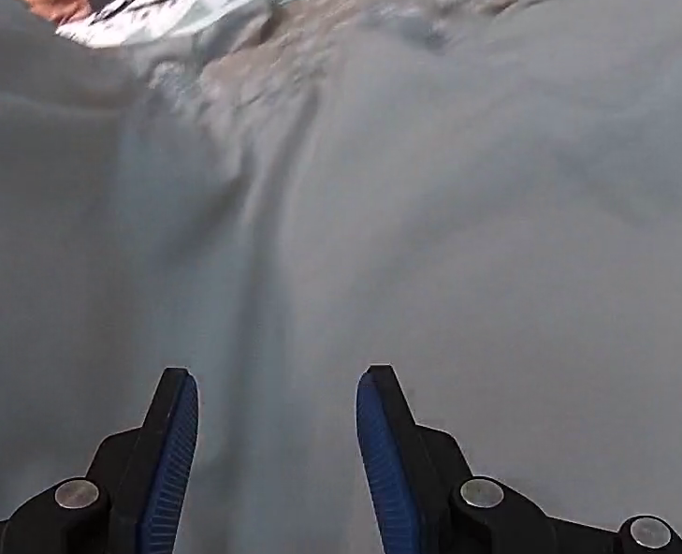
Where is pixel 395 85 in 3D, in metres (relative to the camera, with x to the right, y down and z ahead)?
(0.028, -0.093, 0.271)

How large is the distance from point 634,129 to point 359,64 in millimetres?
155

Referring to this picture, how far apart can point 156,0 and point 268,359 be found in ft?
1.959

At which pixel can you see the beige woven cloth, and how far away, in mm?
(452, 203), 215 mm

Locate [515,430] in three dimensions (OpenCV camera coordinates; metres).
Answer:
(0.052, 0.045, 0.161)

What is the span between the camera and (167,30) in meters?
0.547

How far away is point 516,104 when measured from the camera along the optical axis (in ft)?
0.742

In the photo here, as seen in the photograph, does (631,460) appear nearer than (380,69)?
Yes

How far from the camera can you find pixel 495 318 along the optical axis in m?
0.184

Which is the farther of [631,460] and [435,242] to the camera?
[435,242]

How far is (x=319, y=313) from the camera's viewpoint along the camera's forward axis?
0.216 metres

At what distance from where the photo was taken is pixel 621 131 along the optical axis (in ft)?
0.641

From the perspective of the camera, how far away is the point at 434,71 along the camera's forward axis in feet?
0.869

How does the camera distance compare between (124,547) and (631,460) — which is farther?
(631,460)

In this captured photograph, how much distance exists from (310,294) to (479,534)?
0.506 feet

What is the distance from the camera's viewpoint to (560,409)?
15.8 cm

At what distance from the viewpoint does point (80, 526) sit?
70 mm

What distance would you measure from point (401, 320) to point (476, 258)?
34 mm
